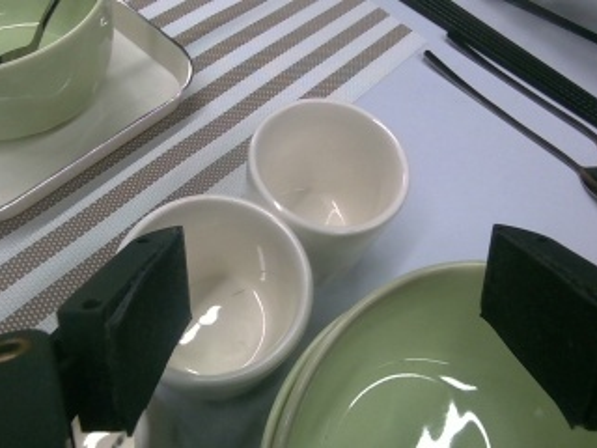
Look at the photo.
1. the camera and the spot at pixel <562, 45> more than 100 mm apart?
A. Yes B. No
A
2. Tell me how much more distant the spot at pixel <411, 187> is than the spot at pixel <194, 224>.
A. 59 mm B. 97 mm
B
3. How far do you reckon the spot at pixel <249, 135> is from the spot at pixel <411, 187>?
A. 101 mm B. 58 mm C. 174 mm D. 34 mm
A
